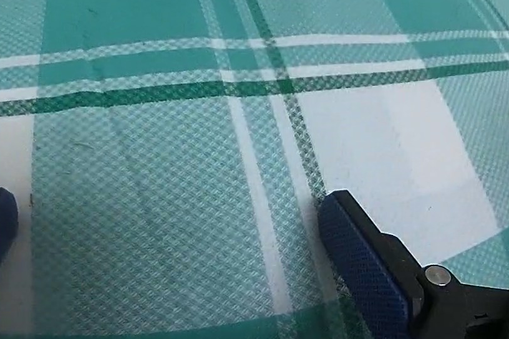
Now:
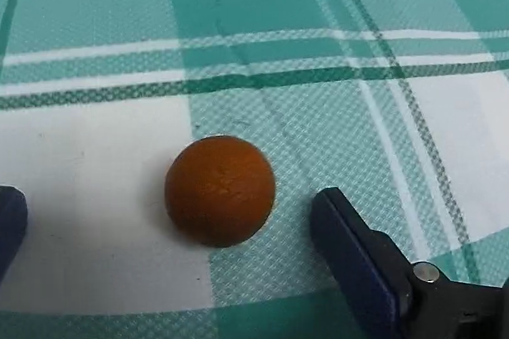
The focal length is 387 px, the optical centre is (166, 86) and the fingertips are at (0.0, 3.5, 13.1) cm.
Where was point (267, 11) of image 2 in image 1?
[141, 20]
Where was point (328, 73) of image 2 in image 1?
[192, 89]
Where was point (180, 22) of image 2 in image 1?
[46, 35]
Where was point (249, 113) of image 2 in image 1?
[91, 134]
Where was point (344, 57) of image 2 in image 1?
[217, 70]
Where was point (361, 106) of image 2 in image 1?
[226, 127]
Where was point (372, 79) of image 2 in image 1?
[248, 95]
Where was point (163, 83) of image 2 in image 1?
[14, 102]
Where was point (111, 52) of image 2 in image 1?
out of view
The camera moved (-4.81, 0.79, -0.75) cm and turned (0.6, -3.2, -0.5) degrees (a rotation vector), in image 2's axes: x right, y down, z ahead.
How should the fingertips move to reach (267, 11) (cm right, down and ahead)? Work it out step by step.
Same point in image 1: (141, 20)
Lens distortion: small
With the camera's turn undone = (141, 20) rotated by (-0.6, 3.2, 0.5) degrees = (163, 24)
Shift in x = 163 - 267 = -104 px
Pixels from centre = 163 - 166 = -3 px
Depth = (focal length × move right - pixels from centre × move ahead) / shift = (387 × (-4.81) - (-3) × (-0.75)) / (-104) = (-1861.47 - 2.25) / (-104) = -1863.72 / (-104) = 17.9 cm
Right of the camera ≈ 4.9 cm
Down from the camera ≈ -3.6 cm
From the fingertips = (right, down, depth) - fingertips = (4.9, -3.6, 17.9) - (0.0, 3.5, 13.1) = (4.9, -7.1, 4.8) cm
Is that point where the fingertips would close? no
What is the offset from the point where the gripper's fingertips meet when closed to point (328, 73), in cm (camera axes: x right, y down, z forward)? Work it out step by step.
Same point in image 1: (192, 89)
Lens distortion: too large to triangulate
Estimated depth ≈ 14.8 cm
Right of the camera ≈ 6.6 cm
Down from the camera ≈ -0.5 cm
From the fingertips = (right, down, depth) - fingertips = (6.6, -0.5, 14.8) - (0.0, 3.5, 13.1) = (6.6, -4.0, 1.7) cm
Is that point where the fingertips would close? no
